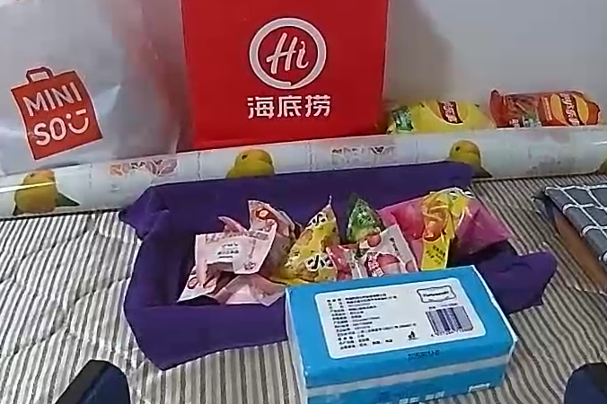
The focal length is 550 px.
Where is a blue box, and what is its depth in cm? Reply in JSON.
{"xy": [393, 340], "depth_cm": 37.5}
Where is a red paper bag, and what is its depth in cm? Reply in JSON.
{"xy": [284, 24], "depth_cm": 57.1}
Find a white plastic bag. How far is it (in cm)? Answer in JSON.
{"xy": [39, 28], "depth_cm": 47.5}
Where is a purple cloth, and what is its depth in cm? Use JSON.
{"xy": [169, 215], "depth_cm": 51.9}
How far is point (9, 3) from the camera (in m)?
0.445
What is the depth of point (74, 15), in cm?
48.2
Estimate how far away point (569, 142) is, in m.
0.680
